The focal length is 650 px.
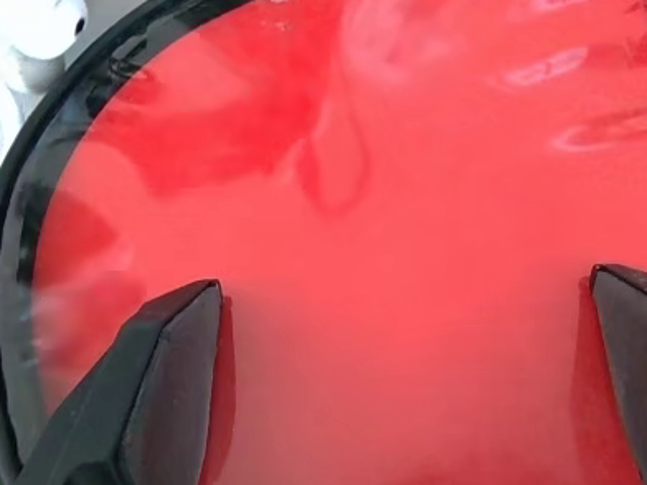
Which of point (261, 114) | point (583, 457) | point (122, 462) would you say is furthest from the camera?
point (261, 114)

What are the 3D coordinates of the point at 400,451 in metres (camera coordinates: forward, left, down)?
(0.114, -0.014, 0.037)

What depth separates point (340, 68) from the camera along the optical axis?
15.8cm

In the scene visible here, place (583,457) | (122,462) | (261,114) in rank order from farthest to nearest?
1. (261,114)
2. (583,457)
3. (122,462)

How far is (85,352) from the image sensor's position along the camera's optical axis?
0.13m

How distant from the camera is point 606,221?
0.13 meters

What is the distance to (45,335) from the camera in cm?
13.0

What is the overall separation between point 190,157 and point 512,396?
3.38 inches

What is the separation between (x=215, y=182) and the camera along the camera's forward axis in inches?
5.73

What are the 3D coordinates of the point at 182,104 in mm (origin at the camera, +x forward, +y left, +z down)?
(157, 33, -32)

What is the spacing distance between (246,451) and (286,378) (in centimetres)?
1.5

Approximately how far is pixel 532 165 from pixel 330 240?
4.7 centimetres

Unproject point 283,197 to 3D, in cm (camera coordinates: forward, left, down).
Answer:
(14.2, 0.9, -1.0)

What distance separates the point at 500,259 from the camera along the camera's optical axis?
0.13 m

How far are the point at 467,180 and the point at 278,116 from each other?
0.05 metres

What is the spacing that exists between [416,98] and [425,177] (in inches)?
0.86

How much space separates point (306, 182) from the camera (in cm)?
14.4

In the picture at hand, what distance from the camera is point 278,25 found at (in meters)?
0.17

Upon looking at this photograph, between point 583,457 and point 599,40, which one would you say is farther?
point 599,40

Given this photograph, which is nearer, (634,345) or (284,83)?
(634,345)

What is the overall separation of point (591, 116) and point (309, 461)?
9.7cm

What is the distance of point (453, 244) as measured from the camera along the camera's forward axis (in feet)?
0.44

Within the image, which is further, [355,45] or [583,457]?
[355,45]
